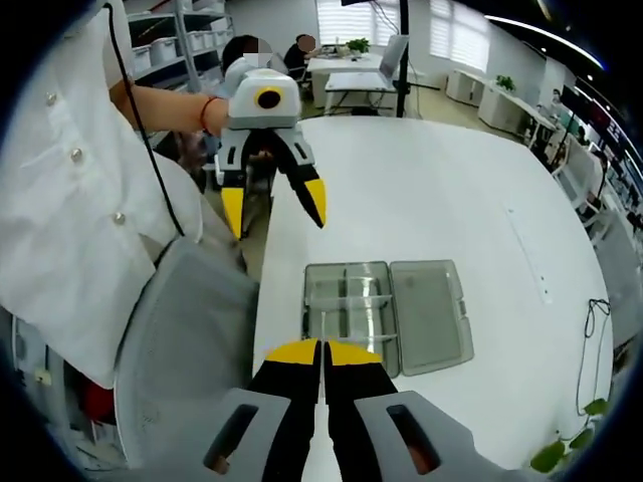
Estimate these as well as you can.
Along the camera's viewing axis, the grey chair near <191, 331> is 22.5 cm out.
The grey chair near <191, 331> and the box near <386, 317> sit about 26.7 cm from each other.
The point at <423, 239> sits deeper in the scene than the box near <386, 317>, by 8.3 cm.
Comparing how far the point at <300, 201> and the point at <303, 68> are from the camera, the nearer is the point at <300, 201>.
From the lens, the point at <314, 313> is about 30.0 cm away.
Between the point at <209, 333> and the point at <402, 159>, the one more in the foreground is the point at <209, 333>.
